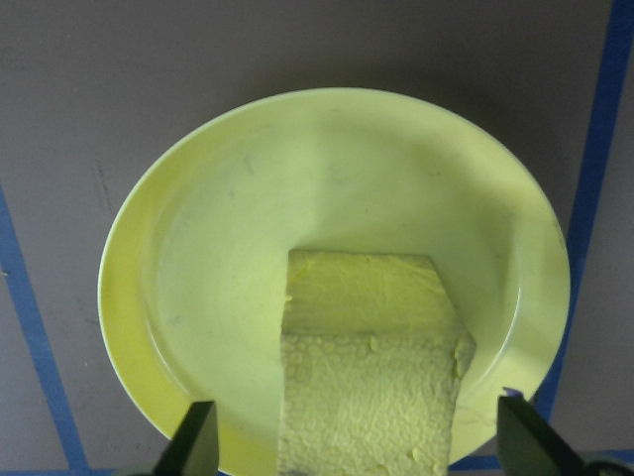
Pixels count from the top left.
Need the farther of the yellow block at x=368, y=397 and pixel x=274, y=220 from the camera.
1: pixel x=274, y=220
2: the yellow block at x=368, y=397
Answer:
1
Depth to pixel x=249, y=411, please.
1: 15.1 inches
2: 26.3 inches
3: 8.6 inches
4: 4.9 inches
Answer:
3
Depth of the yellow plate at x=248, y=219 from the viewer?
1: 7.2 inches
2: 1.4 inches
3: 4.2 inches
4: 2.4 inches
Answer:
1
